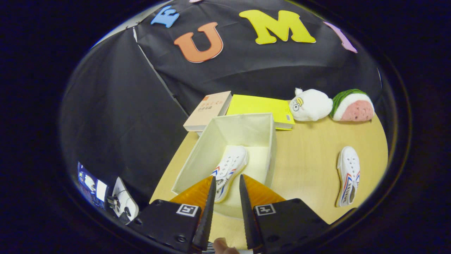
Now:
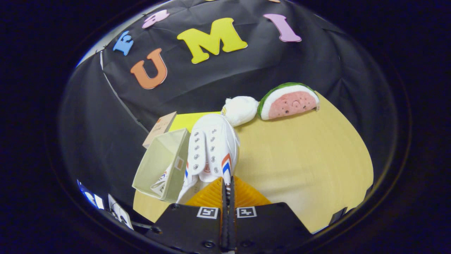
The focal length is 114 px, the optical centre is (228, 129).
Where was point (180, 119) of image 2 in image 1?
[239, 101]
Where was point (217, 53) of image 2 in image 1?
[285, 39]
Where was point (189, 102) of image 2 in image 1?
[245, 84]
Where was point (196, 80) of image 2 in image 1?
[259, 62]
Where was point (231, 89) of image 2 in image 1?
[294, 79]
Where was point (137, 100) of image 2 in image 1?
[178, 73]
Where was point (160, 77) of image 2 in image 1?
[213, 51]
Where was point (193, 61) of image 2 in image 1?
[257, 41]
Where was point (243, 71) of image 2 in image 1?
[309, 65]
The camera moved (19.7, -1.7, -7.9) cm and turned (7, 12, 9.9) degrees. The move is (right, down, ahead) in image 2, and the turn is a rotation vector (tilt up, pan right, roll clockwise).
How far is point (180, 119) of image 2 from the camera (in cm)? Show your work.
Same point in image 1: (239, 101)
Lens distortion: too large to triangulate
Depth ~ 57.5 cm
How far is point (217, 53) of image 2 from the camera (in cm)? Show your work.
Same point in image 1: (285, 39)
Lens distortion: too large to triangulate
Depth ~ 52.5 cm
